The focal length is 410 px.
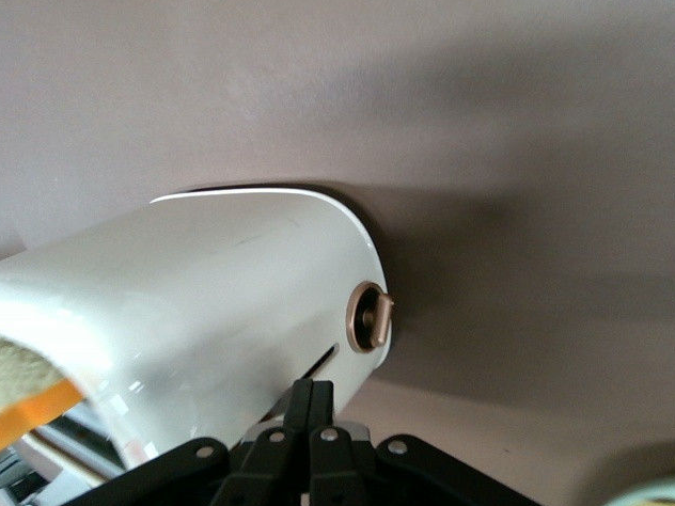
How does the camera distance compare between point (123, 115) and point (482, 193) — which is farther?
point (123, 115)

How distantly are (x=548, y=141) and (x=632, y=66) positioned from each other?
4.0 cm

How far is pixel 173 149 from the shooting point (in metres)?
0.325

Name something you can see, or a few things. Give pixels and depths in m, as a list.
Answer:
- toaster (212, 318): 0.158 m
- round copper-rimmed knob (370, 318): 0.225 m

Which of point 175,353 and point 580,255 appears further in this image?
point 580,255

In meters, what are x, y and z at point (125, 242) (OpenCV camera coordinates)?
(-0.103, -0.005, 0.200)

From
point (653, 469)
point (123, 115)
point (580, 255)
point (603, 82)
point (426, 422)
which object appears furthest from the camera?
point (123, 115)

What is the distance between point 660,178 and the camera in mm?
169

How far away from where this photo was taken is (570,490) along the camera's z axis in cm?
25.3

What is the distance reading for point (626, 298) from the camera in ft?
0.635

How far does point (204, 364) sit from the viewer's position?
148mm

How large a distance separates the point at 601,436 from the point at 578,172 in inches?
5.99

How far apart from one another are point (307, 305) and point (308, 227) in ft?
0.148

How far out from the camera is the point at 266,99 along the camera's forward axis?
10.19 inches

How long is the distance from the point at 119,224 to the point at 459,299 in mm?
202

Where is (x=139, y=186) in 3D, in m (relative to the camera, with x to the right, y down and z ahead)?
(-0.177, -0.060, 0.369)

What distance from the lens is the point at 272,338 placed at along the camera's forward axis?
171mm

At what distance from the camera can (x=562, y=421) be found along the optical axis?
23.8 cm
